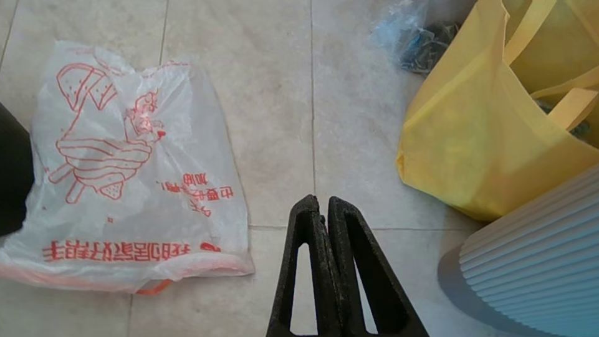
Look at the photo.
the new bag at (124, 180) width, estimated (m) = 0.317
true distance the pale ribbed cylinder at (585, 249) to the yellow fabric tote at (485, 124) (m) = 0.226
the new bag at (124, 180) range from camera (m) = 0.611
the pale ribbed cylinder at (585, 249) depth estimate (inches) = 15.1
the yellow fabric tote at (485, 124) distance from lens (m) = 0.540
